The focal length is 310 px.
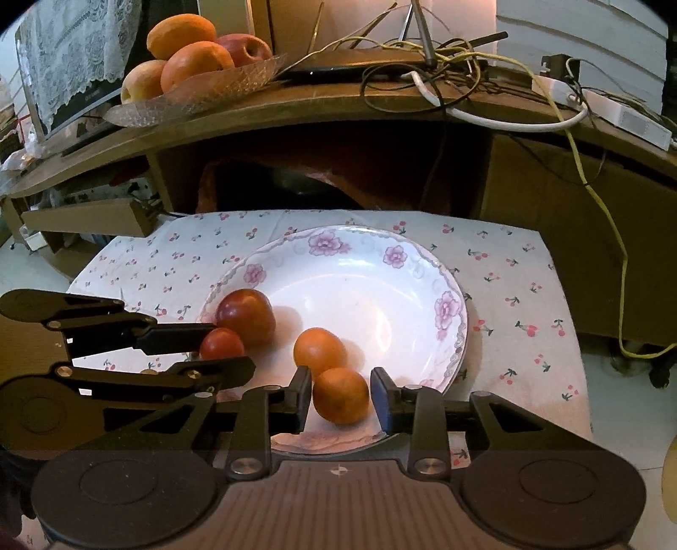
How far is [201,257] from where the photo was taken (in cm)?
31.5

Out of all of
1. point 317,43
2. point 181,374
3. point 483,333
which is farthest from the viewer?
point 317,43

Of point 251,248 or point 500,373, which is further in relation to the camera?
point 251,248

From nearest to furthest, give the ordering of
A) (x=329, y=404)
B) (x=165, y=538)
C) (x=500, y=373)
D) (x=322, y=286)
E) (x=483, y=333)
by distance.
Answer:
1. (x=165, y=538)
2. (x=329, y=404)
3. (x=500, y=373)
4. (x=483, y=333)
5. (x=322, y=286)

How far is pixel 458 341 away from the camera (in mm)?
170

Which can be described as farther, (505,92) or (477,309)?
(505,92)

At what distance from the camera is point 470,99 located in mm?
218

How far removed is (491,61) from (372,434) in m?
0.62

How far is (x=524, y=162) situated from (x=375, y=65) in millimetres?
204

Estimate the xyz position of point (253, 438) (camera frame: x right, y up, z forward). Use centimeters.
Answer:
(-2.1, -3.3, 6.6)

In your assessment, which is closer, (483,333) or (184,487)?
(184,487)

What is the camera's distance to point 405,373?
18.7 cm

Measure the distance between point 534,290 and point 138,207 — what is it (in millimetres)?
461

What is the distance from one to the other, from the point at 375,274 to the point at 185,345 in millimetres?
149

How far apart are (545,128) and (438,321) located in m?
0.19

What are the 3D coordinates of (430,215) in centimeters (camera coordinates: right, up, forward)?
(9.0, 8.3, 30.2)

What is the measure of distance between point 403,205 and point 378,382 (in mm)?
301

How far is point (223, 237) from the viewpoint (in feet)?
1.09

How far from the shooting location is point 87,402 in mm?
79

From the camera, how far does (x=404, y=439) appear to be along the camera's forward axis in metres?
0.17

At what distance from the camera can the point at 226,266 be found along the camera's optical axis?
0.30 meters

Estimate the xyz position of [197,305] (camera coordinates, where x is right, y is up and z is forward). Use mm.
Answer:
(-131, -7, 265)

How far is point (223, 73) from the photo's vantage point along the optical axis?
0.23 meters
